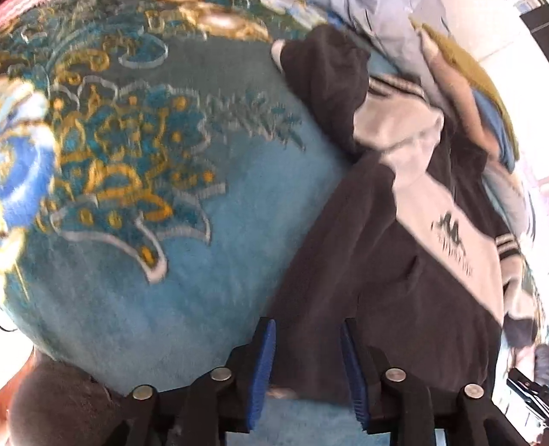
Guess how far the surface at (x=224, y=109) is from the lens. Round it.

21 cm

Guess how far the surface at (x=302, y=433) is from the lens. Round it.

15 cm

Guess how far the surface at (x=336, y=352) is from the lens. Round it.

17 cm

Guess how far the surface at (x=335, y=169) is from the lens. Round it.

24 cm

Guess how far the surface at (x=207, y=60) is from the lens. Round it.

22 cm

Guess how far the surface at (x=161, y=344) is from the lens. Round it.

13 cm

